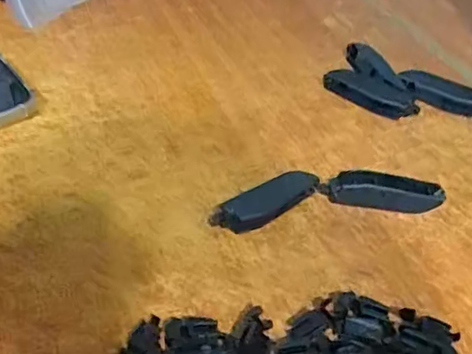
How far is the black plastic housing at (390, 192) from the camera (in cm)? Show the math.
Edges: (323, 184), (444, 200)
True size ~ 8.0 cm
Apparent size = sqrt((444 - 323)**2 + (200 - 184)**2) = 122 px
Focal length ~ 530 px
Distance from the camera = focal length * true size / apparent size = 530 * 8.0 / 122 = 34.8 cm
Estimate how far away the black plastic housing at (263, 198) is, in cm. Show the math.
Edges: (211, 225), (316, 176)
True size ~ 7.2 cm
Apparent size = sqrt((316 - 211)**2 + (225 - 176)**2) = 116 px
Distance from the camera = focal length * true size / apparent size = 530 * 7.2 / 116 = 32.9 cm
